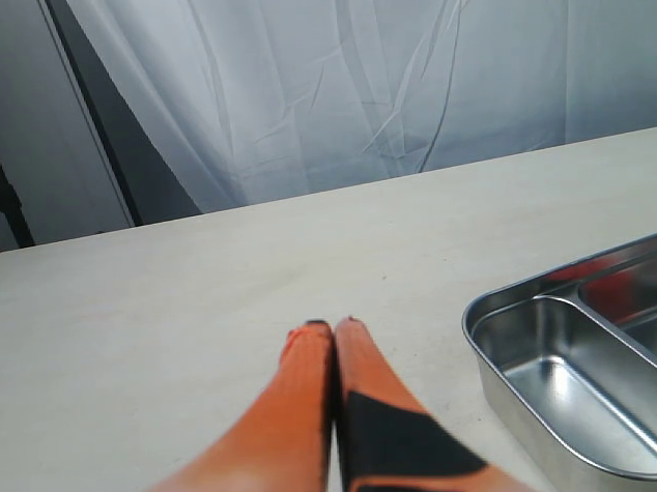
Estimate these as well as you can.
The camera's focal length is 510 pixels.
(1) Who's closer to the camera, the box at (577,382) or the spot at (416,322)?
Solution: Out of the box at (577,382) and the spot at (416,322), closest to the camera is the box at (577,382).
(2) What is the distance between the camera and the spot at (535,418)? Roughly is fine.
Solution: The spot at (535,418) appears at a camera distance of 27 centimeters.
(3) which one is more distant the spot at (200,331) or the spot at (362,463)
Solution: Seen from the camera, of the spot at (200,331) and the spot at (362,463) the further one is the spot at (200,331).
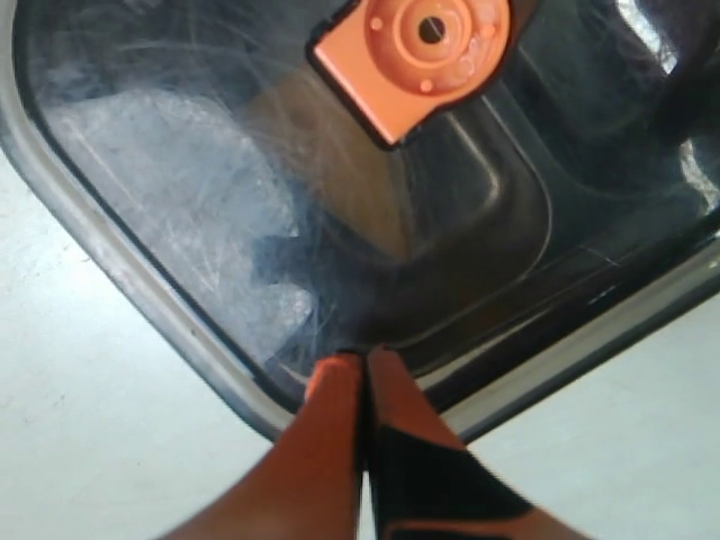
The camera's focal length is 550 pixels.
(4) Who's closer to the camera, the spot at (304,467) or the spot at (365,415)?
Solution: Out of the spot at (304,467) and the spot at (365,415), closest to the camera is the spot at (304,467).
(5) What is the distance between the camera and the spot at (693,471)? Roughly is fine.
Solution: The spot at (693,471) appears at a camera distance of 21 centimeters.
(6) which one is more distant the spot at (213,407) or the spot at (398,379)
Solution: Seen from the camera, of the spot at (213,407) and the spot at (398,379) the further one is the spot at (213,407).
